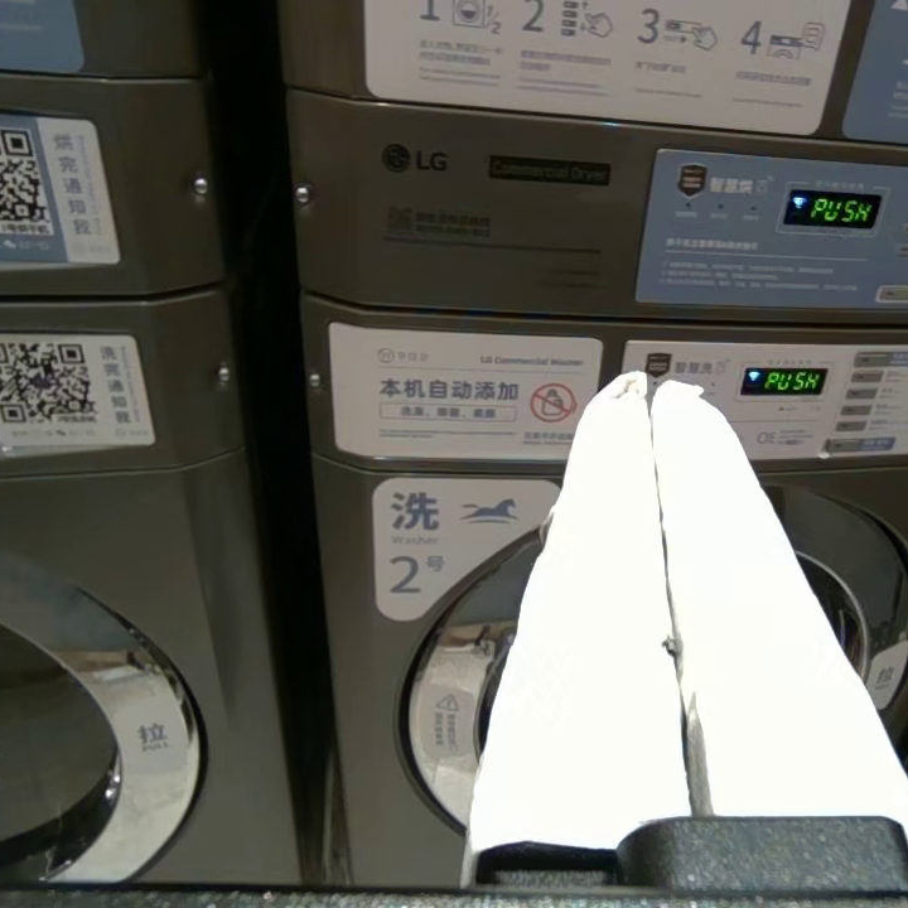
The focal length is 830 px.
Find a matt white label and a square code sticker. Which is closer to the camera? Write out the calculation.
Matt white label: pixel (704, 61), depth ≈ 49.7 cm
Square code sticker: pixel (59, 380), depth ≈ 55.5 cm
Comparison: 49.7 < 55.5
Closer to the camera: matt white label
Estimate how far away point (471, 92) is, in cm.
48.8
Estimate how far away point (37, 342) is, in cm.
53.7
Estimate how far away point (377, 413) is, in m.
0.603
